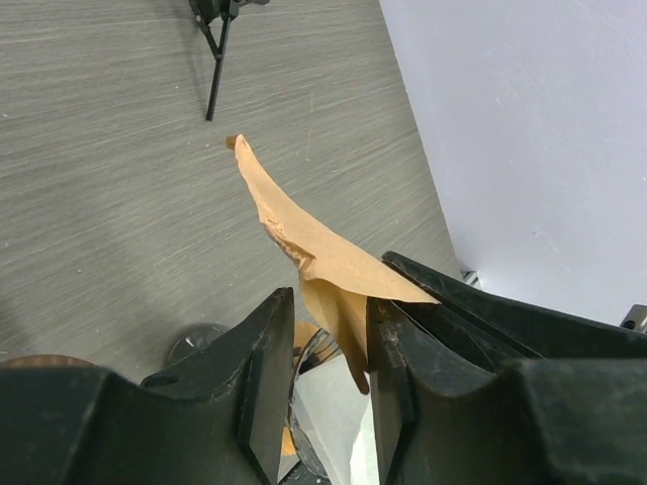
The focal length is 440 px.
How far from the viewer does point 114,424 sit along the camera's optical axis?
1.44 inches

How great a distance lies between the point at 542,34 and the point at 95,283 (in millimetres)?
654

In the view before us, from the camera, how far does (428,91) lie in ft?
2.467

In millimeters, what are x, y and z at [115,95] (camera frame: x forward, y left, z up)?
(407, 191, 136)

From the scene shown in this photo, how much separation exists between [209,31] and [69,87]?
15.5cm

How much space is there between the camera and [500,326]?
12.0 cm

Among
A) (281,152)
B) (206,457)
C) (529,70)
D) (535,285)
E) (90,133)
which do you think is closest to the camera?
(206,457)

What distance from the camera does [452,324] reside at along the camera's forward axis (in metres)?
0.126

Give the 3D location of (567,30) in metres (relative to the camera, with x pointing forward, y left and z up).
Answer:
(0.595, -0.340, 0.295)

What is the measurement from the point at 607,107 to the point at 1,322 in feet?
2.429

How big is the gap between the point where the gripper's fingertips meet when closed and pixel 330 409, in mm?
146

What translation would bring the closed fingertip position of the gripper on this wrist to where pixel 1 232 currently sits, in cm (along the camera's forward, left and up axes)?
(18.7, 24.7, 2.6)

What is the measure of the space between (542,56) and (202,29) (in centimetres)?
47.7

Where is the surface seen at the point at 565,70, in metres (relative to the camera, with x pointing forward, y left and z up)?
(0.614, -0.348, 0.248)

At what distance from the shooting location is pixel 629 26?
55.1 cm

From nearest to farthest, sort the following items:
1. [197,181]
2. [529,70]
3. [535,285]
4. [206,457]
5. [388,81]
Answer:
[206,457] → [197,181] → [529,70] → [388,81] → [535,285]

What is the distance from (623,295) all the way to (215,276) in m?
0.638

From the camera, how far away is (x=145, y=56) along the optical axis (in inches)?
16.92

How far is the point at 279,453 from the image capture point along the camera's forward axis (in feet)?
0.370

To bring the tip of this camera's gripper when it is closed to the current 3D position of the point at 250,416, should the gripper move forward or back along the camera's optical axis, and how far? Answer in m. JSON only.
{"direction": "back", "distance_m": 0.075}

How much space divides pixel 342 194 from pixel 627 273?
47.0 centimetres

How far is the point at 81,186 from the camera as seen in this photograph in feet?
1.243

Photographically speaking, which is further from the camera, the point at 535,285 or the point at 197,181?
the point at 535,285

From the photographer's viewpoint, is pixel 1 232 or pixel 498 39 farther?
pixel 498 39

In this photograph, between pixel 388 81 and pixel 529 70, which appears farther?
pixel 388 81

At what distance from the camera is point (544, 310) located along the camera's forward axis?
0.380 ft

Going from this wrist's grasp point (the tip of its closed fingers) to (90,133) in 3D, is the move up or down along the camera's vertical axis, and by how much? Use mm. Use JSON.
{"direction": "up", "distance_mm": 114}
